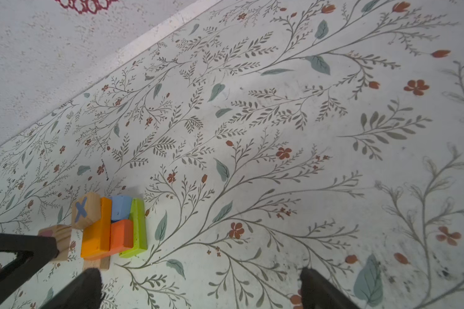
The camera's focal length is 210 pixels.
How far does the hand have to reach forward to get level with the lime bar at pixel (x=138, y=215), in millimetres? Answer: 138 millimetres
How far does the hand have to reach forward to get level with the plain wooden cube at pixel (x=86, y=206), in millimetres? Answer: 123 millimetres
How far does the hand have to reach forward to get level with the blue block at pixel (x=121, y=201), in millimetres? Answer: 143 millimetres
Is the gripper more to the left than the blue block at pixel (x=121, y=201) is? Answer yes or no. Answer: no
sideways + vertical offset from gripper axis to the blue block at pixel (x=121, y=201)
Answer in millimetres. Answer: left 94 millimetres and down 64 millimetres
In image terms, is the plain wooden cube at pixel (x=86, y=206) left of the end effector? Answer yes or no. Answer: yes
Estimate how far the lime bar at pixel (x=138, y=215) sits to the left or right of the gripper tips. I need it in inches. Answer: left 2.9 inches
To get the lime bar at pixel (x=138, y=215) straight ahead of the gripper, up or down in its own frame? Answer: down
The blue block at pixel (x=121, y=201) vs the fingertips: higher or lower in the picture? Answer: higher
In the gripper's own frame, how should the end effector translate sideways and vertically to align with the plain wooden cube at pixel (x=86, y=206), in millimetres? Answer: left 124 millimetres and down 56 millimetres
